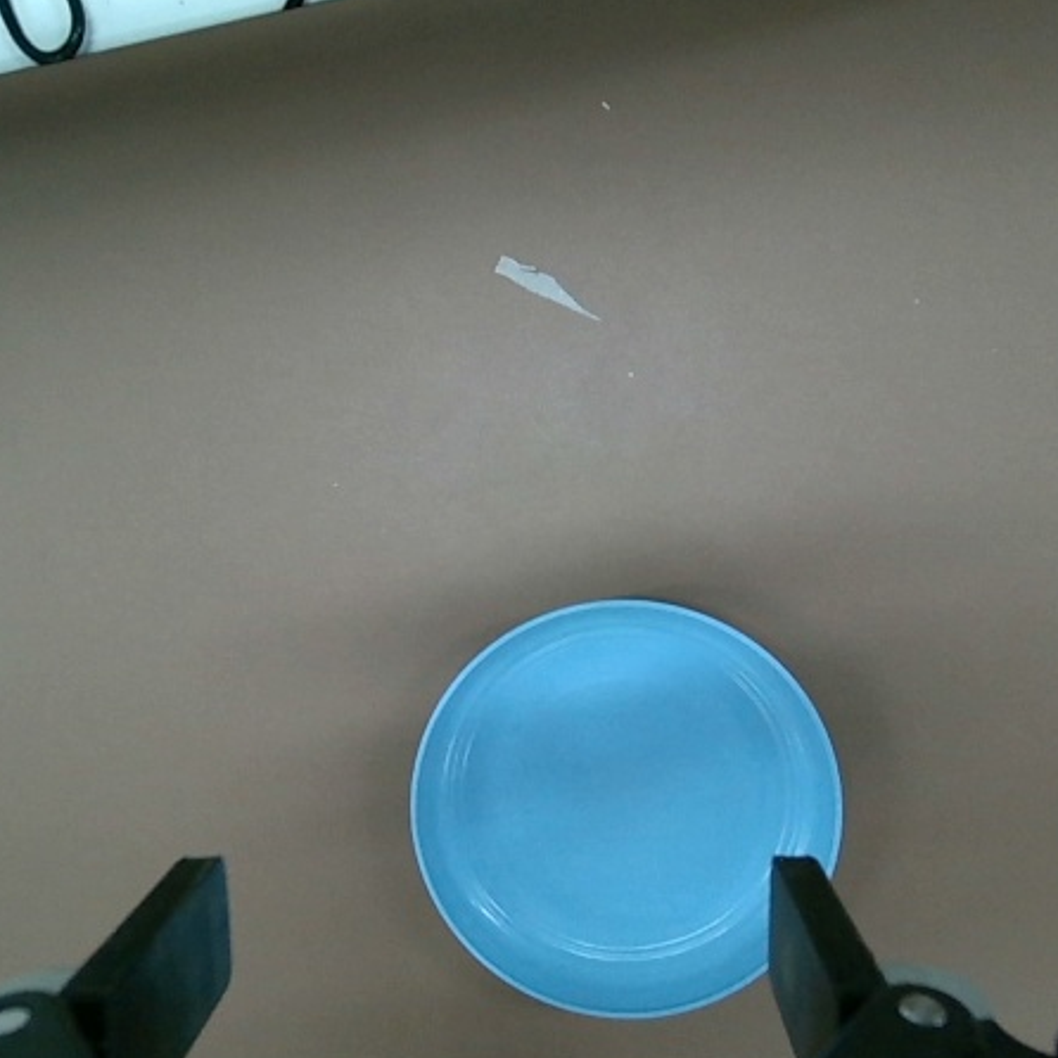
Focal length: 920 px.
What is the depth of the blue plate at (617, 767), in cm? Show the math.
Physical size ≈ 19.6 cm
Edges: (506, 978), (738, 633)
Apparent size = sqrt((738 - 506)^2 + (978 - 633)^2) = 416 px
Distance = focal length * physical size / apparent size = 920 * 19.6 / 416 = 43.3 cm
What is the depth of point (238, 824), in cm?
45.4
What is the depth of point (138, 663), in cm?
45.1
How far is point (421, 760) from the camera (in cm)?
42.1
